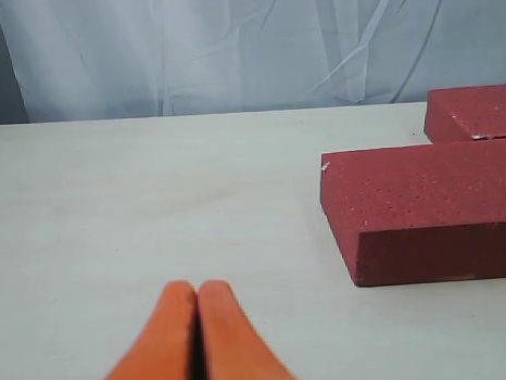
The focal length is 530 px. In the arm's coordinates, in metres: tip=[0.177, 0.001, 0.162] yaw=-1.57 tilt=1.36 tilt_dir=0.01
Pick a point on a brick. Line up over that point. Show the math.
Brick: pixel (437, 206)
Going straight down, the gripper lands: below the picture
Gap right in the picture: about 0.168 m
Gap up in the picture: about 0.226 m
Picture right, in the arm's axes = (cos(yaw), sin(yaw)) = (cos(-1.57), sin(-1.57)) = (0.001, -1.000)
Picture up, in the arm's axes = (-sin(yaw), cos(yaw)) = (1.000, 0.001)
Move = gap right * picture right + gap up * picture up = 0.168 * (0.001, -1.000) + 0.226 * (1.000, 0.001) = (0.226, -0.168) m
New position = tip + move = (0.177, 0.001) + (0.226, -0.168) = (0.403, -0.167) m
Distance to move = sqrt(0.226^2 + (-0.168)^2) = 0.282 m
Lined up to begin with (within 0.02 m)? 0.282 >= 0.02, so no
